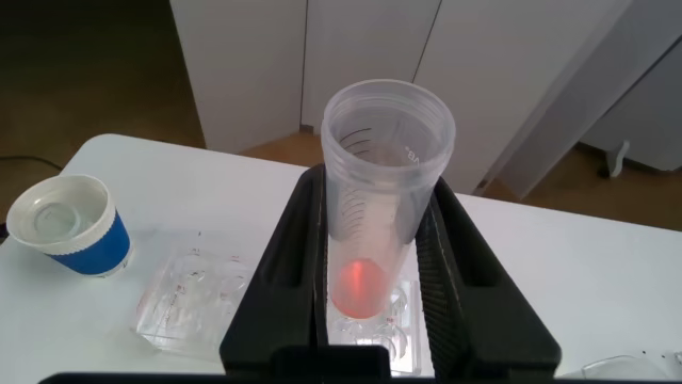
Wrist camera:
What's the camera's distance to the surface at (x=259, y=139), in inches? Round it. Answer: 55 inches or so.
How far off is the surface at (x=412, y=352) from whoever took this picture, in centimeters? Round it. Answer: Roughly 33 centimeters.
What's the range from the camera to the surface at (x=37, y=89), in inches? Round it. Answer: It's 61 inches away.
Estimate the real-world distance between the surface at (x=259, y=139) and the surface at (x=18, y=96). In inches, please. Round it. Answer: About 44 inches.
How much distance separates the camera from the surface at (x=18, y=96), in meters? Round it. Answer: About 1.52 meters.
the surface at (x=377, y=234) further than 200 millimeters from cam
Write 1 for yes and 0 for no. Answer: 0
